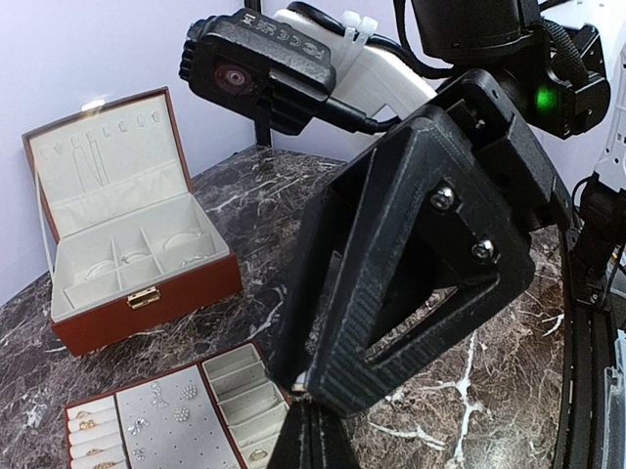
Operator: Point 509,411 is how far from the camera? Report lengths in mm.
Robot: 245 millimetres.
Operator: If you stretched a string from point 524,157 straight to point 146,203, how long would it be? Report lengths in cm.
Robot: 49.3 centimetres.
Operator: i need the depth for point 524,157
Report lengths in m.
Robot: 0.086 metres.
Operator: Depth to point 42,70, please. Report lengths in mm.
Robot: 365 millimetres.
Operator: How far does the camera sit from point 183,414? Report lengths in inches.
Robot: 9.6 inches.
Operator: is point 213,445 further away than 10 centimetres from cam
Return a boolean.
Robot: True
